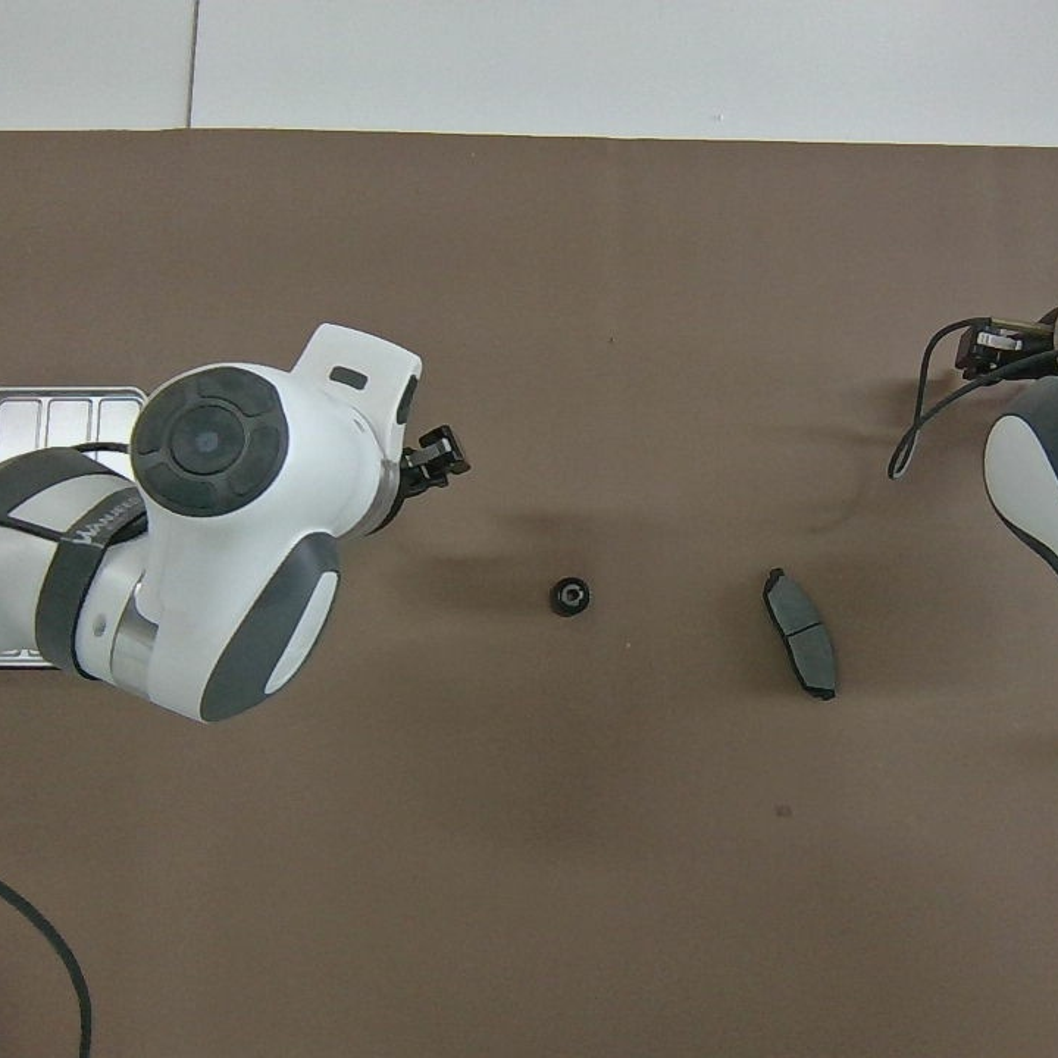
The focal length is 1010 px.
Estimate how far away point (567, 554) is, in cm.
87.8
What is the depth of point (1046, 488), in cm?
56.6
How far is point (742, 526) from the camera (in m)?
0.887
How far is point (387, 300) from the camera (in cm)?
90.6
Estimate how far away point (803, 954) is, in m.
0.830
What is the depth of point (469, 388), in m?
0.895
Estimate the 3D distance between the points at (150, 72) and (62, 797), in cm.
65.6
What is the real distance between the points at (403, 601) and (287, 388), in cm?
41.7
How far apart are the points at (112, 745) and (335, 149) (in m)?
0.564
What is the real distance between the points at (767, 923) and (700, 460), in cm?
39.7
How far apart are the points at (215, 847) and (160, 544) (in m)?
0.475
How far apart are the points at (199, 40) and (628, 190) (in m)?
0.427
